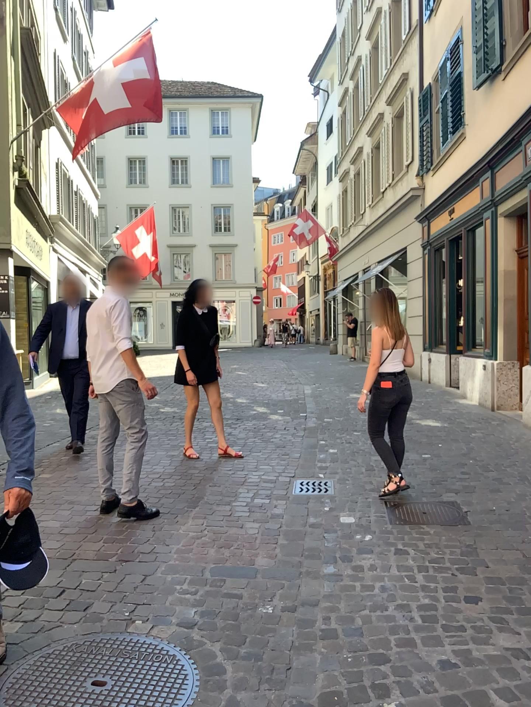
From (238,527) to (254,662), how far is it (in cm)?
147

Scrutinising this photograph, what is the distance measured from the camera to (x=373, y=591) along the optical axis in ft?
9.47

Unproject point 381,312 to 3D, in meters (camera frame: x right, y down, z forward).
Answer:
(0.84, -0.29, 4.35)

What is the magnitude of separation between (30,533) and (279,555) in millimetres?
1810

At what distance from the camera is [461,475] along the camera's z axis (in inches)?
187

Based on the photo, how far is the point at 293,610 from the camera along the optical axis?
8.91 ft

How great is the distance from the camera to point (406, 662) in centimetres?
228

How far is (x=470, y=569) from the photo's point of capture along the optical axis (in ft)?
10.2

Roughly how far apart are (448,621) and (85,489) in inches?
118

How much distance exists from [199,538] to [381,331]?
1973mm

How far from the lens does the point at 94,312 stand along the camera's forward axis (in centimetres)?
391

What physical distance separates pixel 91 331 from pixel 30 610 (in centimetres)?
182

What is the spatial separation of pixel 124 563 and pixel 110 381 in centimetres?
125

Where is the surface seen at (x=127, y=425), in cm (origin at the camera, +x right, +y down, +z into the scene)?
(-94, 50, 399)

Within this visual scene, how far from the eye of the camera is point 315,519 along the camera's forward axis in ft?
12.9

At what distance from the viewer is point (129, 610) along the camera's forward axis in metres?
2.71

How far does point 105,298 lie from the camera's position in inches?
154

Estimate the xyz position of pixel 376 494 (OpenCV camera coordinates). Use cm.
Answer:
(83, 108, 447)
